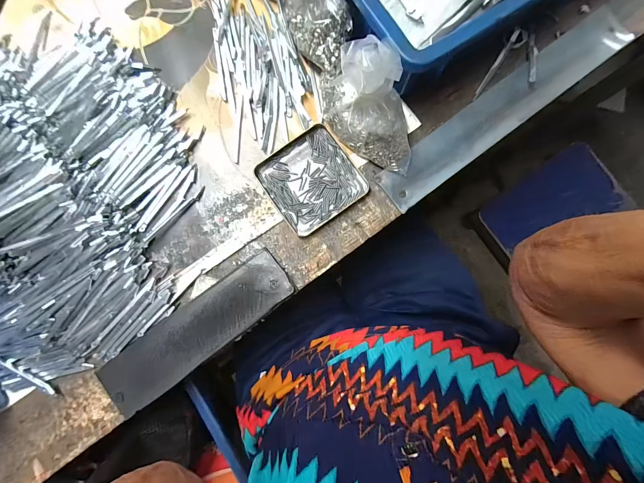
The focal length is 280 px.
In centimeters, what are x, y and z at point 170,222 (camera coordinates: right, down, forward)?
(-16.9, -2.2, 31.7)

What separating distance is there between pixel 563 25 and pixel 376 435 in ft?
1.623

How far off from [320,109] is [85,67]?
0.843 feet

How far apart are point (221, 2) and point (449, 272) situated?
1.479ft

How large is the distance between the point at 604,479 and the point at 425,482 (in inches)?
3.59

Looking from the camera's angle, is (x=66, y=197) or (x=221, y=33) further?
(x=221, y=33)

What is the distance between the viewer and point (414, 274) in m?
0.413

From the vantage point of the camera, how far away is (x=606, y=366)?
0.167m

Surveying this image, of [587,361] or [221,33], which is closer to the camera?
[587,361]

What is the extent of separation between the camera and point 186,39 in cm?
34.7

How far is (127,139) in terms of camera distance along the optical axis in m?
0.308

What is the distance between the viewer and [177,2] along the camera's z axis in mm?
347

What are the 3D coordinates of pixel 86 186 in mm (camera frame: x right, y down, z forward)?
(-248, -58, 299)

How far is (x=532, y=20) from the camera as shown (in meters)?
0.336

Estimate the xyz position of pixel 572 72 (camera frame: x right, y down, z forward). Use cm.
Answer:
(29.2, -19.7, 33.2)

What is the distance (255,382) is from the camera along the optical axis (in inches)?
14.90

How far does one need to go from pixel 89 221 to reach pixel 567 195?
1186mm

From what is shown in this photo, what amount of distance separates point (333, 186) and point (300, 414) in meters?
0.231

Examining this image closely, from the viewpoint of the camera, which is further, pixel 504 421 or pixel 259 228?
pixel 259 228

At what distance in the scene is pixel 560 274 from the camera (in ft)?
0.507

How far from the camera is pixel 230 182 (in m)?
0.323

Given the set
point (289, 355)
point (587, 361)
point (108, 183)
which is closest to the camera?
point (587, 361)

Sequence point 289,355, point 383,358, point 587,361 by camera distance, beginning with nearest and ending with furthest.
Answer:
point 587,361
point 383,358
point 289,355
